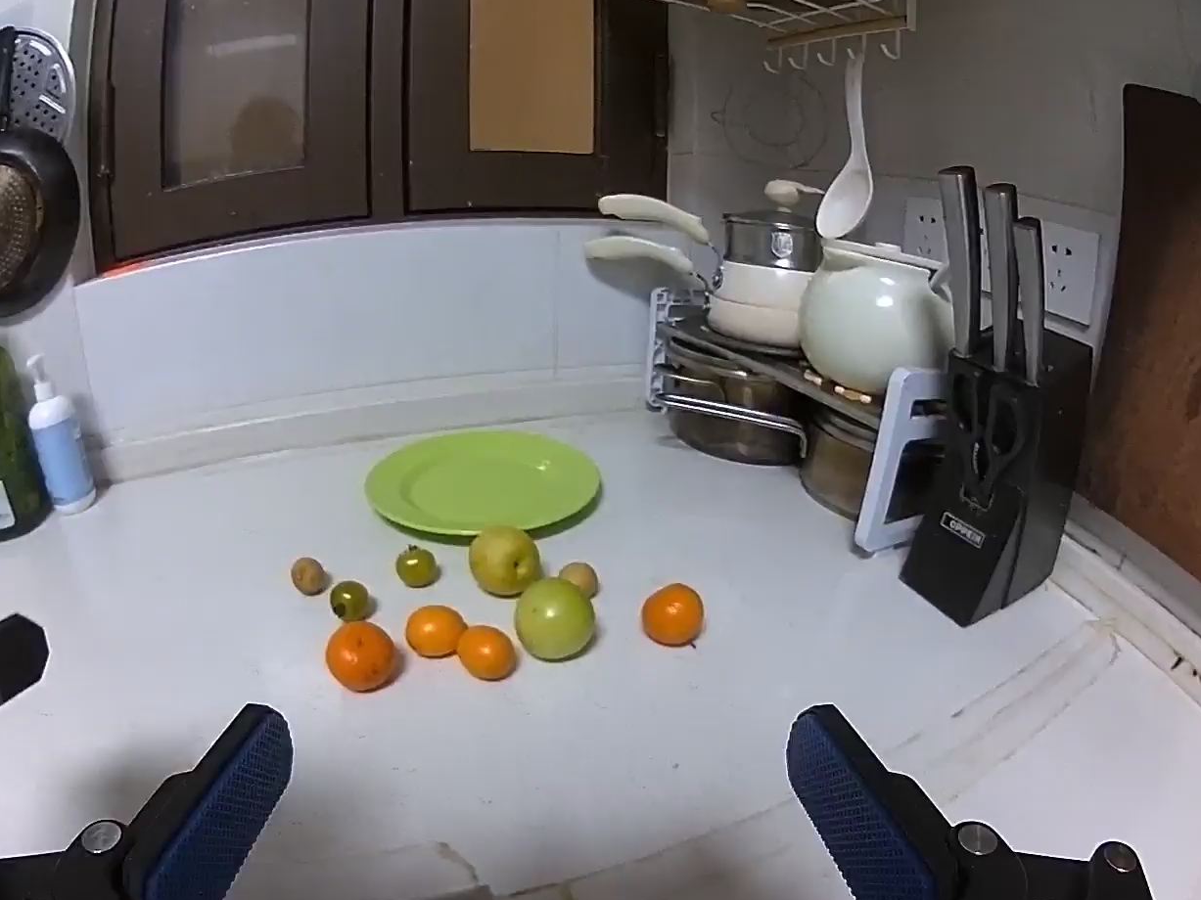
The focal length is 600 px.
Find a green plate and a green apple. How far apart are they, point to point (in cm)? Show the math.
Green plate: pixel (484, 481), depth ≈ 59.6 cm
Green apple: pixel (554, 618), depth ≈ 35.6 cm
Gap in the image plane ≈ 11.8 cm
Depth gap = 59.6 - 35.6 = 24.0 cm
Distance = sqrt(gap in the image plane^2 + depth gap^2) = sqrt(11.8^2 + 24.0^2) = 26.7 cm
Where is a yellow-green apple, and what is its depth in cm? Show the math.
Location: (505, 560)
Opposite edges: (472, 576), (535, 545)
Size in the image = sqrt((535 - 472)^2 + (576 - 545)^2) = 70 px
True size ≈ 5.0 cm
Depth = focal length * true size / size in the image = 600 * 5.0 / 70 = 42.9 cm
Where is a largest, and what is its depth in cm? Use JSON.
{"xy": [361, 655], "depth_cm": 33.6}
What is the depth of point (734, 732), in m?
0.321
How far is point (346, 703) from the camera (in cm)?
33.8
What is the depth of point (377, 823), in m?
0.266
